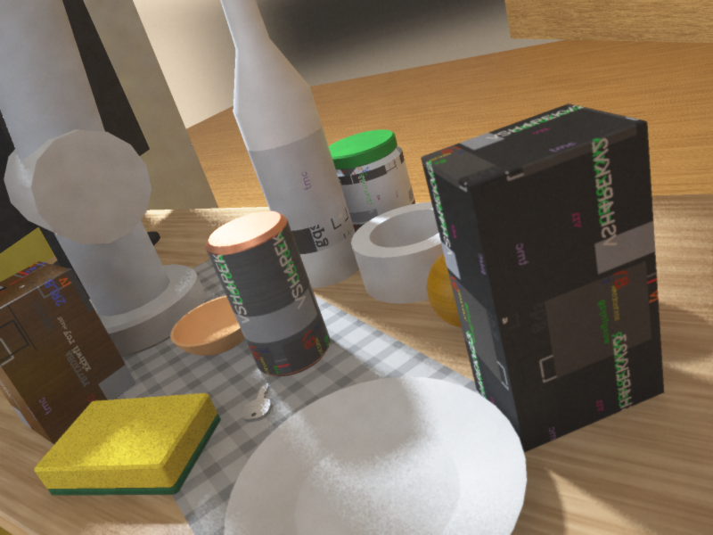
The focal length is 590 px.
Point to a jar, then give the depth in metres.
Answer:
[372, 175], 0.607 metres

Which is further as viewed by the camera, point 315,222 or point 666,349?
point 315,222

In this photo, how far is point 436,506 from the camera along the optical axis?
12.82 inches

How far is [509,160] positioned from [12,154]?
0.51 metres

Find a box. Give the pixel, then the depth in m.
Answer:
[54, 349], 0.482 m

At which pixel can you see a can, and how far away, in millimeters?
(269, 292), 445 millimeters

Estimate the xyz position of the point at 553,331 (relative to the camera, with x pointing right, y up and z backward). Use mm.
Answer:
(105, -34, -317)

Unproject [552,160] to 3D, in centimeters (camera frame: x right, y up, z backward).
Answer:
(9.2, 5.0, -27.8)

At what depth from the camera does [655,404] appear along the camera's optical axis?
35.1cm

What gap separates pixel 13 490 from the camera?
1.481ft

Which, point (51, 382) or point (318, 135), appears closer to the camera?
point (51, 382)

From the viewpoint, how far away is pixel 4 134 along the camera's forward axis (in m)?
0.71

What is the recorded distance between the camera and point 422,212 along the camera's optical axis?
586 millimetres

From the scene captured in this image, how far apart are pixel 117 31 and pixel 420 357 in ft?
4.03

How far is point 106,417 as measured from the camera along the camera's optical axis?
45.2cm

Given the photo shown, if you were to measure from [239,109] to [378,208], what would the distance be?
6.90 inches

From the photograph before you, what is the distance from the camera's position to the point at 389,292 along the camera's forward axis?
53.4 centimetres

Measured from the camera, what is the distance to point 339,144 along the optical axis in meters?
0.65

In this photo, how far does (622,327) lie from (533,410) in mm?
67

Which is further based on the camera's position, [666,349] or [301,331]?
[301,331]
